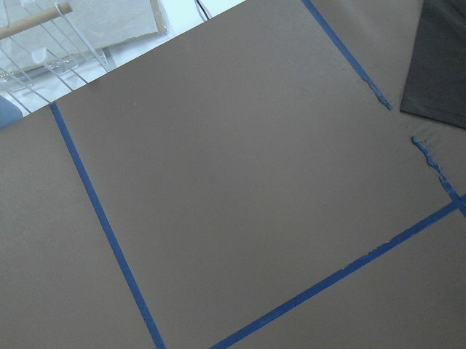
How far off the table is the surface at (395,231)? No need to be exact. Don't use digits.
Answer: zero centimetres
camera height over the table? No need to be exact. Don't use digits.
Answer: forty-four centimetres
